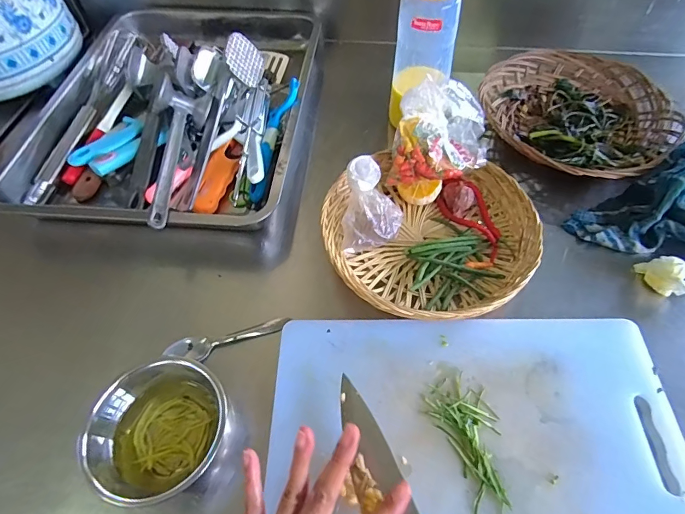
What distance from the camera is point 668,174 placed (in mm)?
439

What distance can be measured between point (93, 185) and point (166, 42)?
0.743ft

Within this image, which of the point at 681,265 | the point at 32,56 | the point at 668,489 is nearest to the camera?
the point at 668,489

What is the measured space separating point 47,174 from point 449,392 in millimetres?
544

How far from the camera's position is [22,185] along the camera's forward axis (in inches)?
20.73

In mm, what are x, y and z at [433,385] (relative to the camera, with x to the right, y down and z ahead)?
(85, 118, 379)

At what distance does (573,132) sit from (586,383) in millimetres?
316

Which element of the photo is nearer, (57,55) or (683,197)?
(683,197)

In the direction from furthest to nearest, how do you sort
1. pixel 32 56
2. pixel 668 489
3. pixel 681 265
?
pixel 32 56 → pixel 681 265 → pixel 668 489

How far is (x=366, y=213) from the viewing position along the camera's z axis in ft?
1.432

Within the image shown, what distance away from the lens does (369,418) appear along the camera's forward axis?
0.343m

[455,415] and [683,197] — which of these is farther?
[683,197]

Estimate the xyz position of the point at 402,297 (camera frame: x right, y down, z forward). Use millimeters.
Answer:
(63, 42, 429)

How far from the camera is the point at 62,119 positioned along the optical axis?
0.579 meters

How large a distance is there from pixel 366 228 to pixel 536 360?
8.30 inches

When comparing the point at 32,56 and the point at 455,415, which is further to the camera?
the point at 32,56

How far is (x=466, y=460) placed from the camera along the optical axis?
0.344 meters

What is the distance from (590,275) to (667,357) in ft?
0.341

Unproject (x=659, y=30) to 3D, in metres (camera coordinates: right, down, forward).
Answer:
(0.499, -0.356, 0.636)

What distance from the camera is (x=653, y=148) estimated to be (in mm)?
505

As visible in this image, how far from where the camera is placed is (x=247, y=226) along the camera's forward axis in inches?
18.64

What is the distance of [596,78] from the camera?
0.586 meters

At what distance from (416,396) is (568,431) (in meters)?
0.132
